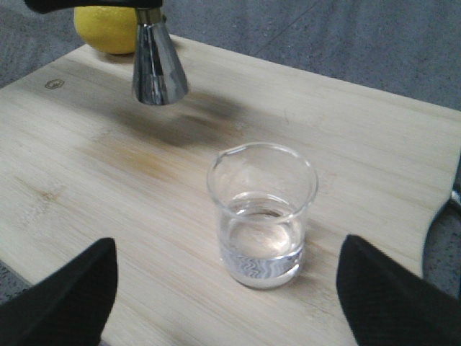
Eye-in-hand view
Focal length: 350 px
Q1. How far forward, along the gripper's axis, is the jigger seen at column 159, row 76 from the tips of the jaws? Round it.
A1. 14 centimeters

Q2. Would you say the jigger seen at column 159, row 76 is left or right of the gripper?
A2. left

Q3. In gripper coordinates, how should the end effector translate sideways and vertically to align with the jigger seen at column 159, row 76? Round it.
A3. 5 centimeters left, 4 centimeters up

